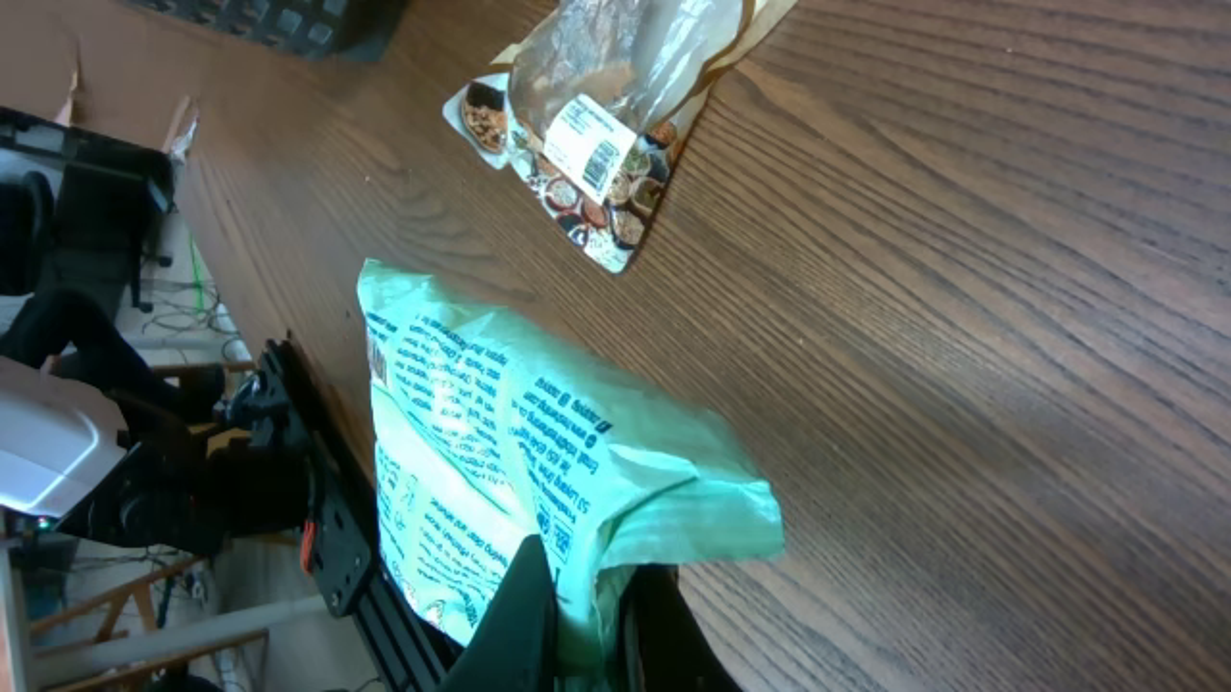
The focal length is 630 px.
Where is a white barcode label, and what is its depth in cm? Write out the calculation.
Location: (587, 143)
Edges: (565, 176), (613, 116)
Size in pixels = √((613 − 565)² + (176 − 116)²) = 77 px
Physical size ≈ 3.9 cm
Distance = focal length × physical size / size in pixels = 630 × 3.9 / 77 = 31.9 cm
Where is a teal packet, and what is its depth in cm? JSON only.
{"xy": [535, 443], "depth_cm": 9.2}
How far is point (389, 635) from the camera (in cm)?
40.5
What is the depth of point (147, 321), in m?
3.229
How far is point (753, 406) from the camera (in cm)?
27.6
